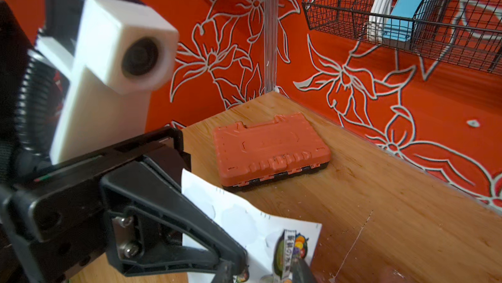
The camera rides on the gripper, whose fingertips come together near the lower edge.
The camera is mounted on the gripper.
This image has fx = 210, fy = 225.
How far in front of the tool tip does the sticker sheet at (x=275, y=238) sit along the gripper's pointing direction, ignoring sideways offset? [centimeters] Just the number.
1.5
